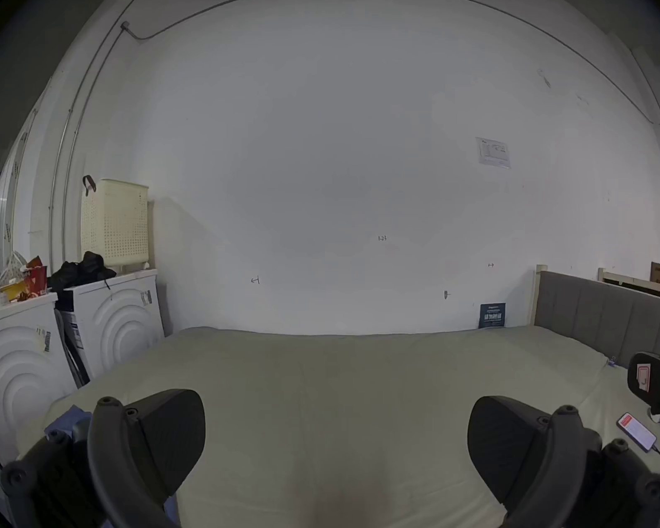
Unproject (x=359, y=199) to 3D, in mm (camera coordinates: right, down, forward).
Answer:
(139, -313, 1110)

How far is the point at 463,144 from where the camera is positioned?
1.042 meters

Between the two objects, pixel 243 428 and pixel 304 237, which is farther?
pixel 304 237

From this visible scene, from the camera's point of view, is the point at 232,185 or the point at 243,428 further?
the point at 232,185

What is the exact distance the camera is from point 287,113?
3.619 feet

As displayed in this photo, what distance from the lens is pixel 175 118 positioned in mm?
1153

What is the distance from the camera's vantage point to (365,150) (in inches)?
42.90

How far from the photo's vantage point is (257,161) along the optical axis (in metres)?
1.135

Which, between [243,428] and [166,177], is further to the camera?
[166,177]

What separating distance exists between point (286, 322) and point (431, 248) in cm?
82.6

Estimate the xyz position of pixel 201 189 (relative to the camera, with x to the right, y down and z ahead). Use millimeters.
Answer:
(-719, -430, 1170)

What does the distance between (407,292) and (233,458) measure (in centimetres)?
100.4

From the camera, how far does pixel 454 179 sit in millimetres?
1063

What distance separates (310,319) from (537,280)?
4.266ft

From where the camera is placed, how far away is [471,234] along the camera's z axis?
3.527ft

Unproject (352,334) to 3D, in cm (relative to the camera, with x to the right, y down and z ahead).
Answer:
(11.2, 35.5, 115.1)

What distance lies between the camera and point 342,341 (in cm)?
102.4

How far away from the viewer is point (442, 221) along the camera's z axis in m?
1.084

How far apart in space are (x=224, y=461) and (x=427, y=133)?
149.5 cm

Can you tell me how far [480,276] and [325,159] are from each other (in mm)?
1001

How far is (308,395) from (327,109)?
128.5 centimetres
